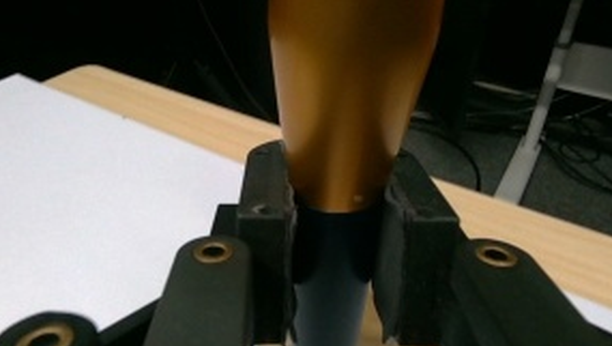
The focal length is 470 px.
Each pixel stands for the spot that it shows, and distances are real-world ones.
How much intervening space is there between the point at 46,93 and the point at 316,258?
540 millimetres

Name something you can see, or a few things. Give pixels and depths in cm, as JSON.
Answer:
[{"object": "gold ferrule", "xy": [357, 48], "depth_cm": 6.1}]

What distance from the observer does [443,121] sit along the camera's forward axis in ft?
5.566

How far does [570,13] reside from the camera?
4.373 feet

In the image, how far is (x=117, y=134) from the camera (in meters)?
0.454

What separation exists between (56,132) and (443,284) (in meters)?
0.472

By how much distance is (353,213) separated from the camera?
8.2cm

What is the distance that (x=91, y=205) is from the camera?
1.223ft

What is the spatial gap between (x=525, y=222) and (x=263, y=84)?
120.2 centimetres

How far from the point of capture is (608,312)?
0.990 feet

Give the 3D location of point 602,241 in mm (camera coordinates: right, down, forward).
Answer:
(231, 53, 381)

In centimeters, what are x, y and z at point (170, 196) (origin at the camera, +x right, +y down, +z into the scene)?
(-11.2, 1.9, 38.2)

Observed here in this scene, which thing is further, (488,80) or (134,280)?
(488,80)

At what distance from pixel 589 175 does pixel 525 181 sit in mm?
242

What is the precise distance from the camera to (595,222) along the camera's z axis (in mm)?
1422

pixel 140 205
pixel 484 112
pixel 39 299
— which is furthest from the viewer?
pixel 484 112

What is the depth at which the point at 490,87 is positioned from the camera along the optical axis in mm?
1917

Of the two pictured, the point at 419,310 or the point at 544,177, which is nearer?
the point at 419,310
